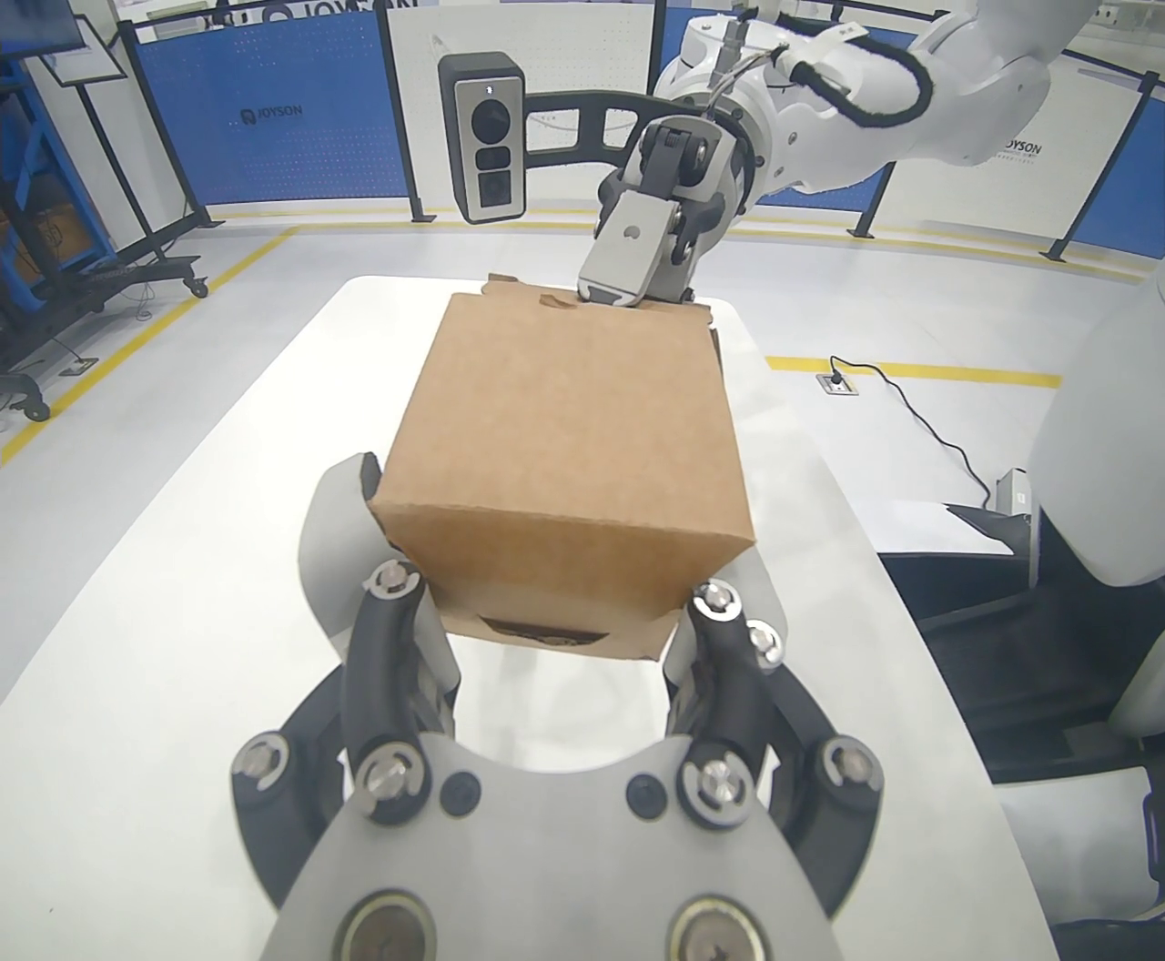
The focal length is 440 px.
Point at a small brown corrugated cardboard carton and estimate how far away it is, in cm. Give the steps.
Location: (564, 481)
Edges: (394, 444), (746, 494)
Size in pixels = sqrt((746 - 394)**2 + (494 - 444)**2) = 356 px
Real size ~ 7.5 cm
Depth = focal length * real size / size in pixels = 440 * 7.5 / 356 = 9.3 cm
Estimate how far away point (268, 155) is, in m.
2.547
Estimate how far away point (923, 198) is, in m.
2.614
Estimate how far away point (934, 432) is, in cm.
139.2
